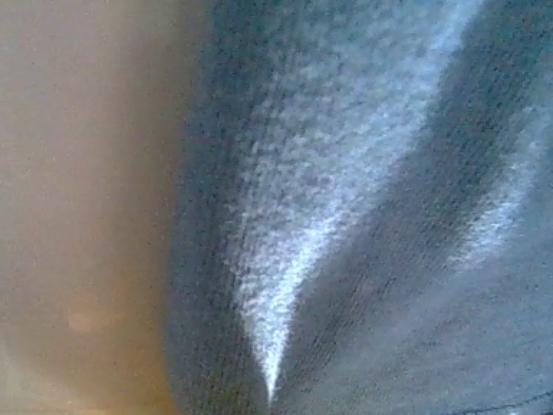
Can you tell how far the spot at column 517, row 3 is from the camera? 2.8 inches.
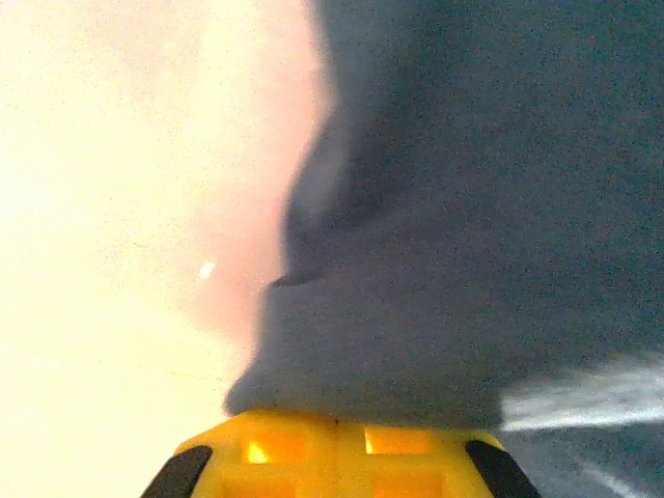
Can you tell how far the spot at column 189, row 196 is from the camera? 3.8 inches.
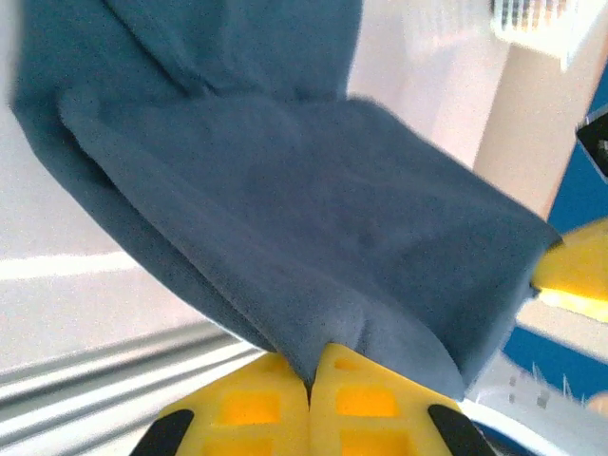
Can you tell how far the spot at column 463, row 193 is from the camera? 9.0 inches.
